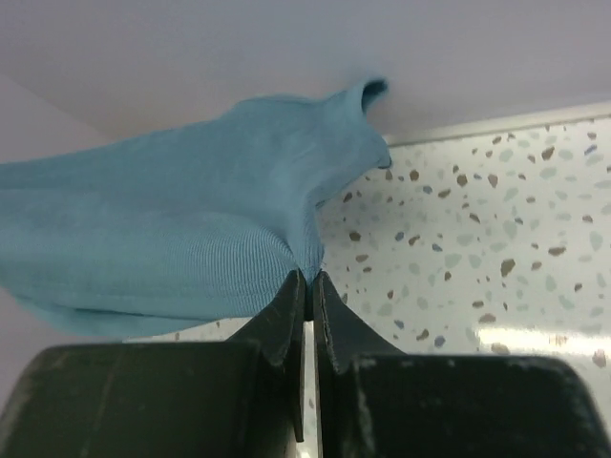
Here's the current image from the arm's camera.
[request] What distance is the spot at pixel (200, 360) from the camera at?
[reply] The camera's distance to the spot at pixel (200, 360) comes out to 3.3 cm.
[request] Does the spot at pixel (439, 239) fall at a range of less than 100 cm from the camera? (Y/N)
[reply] Y
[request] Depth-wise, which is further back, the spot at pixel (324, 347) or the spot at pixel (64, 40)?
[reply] Comparing the spot at pixel (324, 347) with the spot at pixel (64, 40), the object at greater depth is the spot at pixel (64, 40).
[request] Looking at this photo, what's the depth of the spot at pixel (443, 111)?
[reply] Relative to the camera, the spot at pixel (443, 111) sits at a depth of 55.0 cm.
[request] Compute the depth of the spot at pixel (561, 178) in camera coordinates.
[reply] The camera depth at the spot at pixel (561, 178) is 47.7 cm.
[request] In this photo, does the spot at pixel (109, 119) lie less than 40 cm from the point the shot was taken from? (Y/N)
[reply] N
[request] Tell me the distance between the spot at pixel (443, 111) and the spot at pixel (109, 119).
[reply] Measured point to point, the spot at pixel (443, 111) and the spot at pixel (109, 119) are 60.3 cm apart.
